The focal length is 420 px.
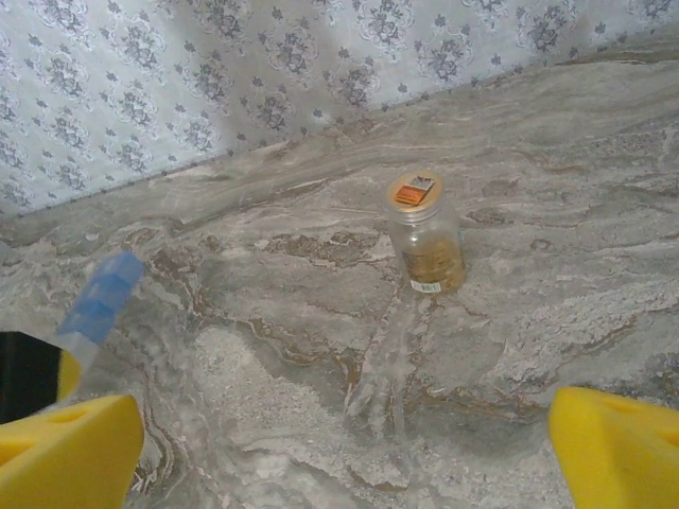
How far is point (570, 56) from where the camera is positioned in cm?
49.5

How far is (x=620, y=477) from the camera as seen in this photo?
0.072 metres

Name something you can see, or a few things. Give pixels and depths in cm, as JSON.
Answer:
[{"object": "orange lid", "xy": [414, 191], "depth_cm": 27.2}]

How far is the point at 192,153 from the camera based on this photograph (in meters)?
0.607

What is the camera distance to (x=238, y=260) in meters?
0.436

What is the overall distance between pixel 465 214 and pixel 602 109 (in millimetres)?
184

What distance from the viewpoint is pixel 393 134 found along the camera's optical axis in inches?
19.50

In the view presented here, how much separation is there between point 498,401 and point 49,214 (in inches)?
28.18

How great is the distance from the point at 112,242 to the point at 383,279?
0.386 m

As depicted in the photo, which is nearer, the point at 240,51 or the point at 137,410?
the point at 137,410

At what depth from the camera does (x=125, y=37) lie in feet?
1.609

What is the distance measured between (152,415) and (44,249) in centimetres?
39.5

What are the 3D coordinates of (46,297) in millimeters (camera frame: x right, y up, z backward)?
(-366, -53, -509)

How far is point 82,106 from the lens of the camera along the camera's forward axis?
0.556 m

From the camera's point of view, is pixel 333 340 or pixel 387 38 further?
pixel 387 38

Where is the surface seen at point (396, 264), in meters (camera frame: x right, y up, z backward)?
(0.048, -0.008, -0.363)

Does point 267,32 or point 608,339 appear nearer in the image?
point 608,339

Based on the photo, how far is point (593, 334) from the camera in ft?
0.886
